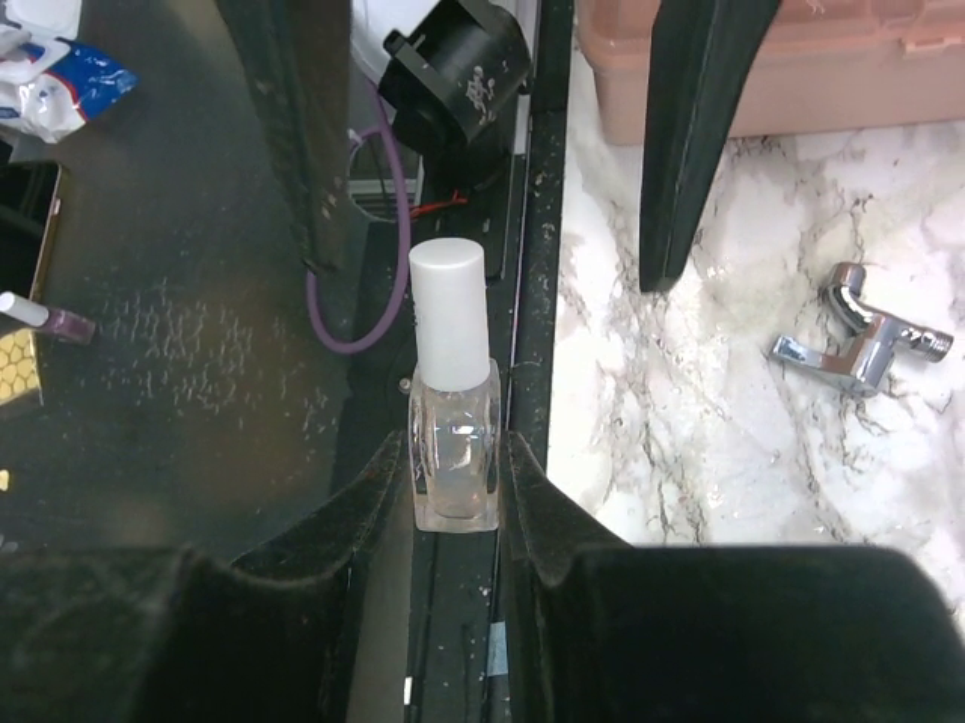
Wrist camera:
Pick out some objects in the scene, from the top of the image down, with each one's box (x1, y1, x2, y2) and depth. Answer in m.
blue and white packet: [0, 39, 137, 143]; 0.522 m
black smartphone: [0, 161, 63, 298]; 0.543 m
chrome faucet: [770, 262, 954, 398]; 0.365 m

